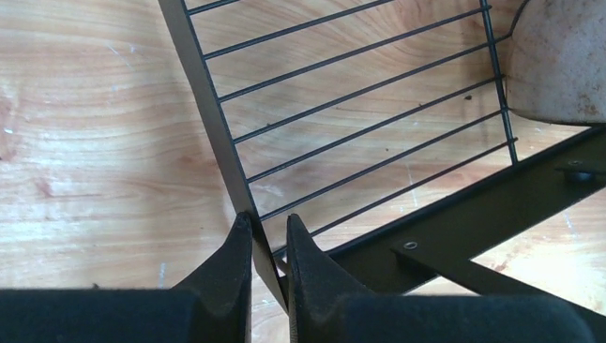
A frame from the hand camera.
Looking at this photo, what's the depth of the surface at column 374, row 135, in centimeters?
~21.9cm
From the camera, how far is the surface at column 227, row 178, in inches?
~7.0in
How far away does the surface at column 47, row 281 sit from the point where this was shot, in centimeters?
~16.5cm
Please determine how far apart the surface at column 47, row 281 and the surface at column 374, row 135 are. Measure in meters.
~0.171m
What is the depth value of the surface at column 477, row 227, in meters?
~0.189m
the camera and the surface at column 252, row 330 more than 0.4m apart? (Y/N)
N
